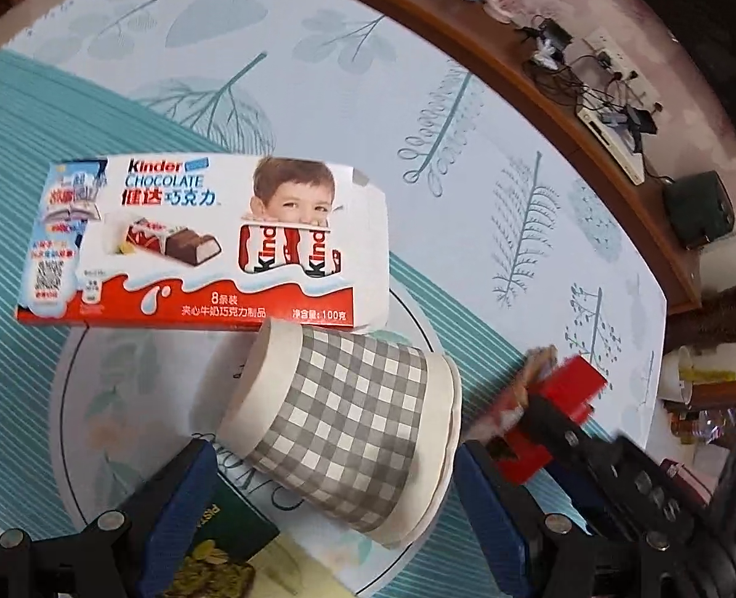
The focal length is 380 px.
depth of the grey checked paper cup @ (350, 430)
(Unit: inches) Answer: 4.9 inches.
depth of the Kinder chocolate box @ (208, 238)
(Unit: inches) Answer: 6.0 inches.
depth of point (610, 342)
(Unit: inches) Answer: 10.7 inches.
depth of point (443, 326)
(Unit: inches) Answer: 8.0 inches.
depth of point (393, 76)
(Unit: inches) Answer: 9.5 inches.
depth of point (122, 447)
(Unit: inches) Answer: 5.0 inches.
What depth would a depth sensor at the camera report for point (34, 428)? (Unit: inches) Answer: 4.4 inches.
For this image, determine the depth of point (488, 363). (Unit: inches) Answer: 8.3 inches.
